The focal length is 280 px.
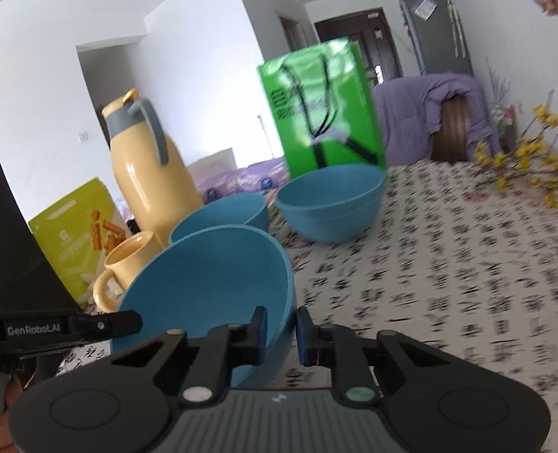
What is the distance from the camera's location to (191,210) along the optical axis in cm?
51.4

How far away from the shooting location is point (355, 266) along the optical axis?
314 mm

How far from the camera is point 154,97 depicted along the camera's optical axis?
311.5cm

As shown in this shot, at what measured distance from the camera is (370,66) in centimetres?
393.3

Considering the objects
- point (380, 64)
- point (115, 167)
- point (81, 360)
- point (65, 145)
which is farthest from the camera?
point (380, 64)

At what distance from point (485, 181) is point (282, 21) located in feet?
12.22

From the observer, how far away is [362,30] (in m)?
3.62

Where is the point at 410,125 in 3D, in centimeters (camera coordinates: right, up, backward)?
(50.3, 40.0, -93.8)

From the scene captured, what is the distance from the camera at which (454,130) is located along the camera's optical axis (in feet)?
2.78

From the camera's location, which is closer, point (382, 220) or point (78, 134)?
point (382, 220)

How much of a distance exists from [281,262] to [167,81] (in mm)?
3593

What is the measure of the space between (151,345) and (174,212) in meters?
0.45

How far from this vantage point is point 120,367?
0.06 m

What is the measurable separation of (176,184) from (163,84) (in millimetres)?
3275

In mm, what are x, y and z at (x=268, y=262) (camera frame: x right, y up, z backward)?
(-7, -23, -183)

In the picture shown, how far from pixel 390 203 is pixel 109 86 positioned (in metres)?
4.53

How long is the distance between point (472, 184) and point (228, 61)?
2.85 m

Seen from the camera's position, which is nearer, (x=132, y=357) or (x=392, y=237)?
(x=132, y=357)

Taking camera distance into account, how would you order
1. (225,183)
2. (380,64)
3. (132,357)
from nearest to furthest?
(132,357) → (225,183) → (380,64)

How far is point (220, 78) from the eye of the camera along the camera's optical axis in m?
2.67

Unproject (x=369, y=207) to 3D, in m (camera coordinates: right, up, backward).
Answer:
(0.109, 0.024, -0.322)

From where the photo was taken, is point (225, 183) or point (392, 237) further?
point (225, 183)

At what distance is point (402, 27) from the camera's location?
10.754 ft
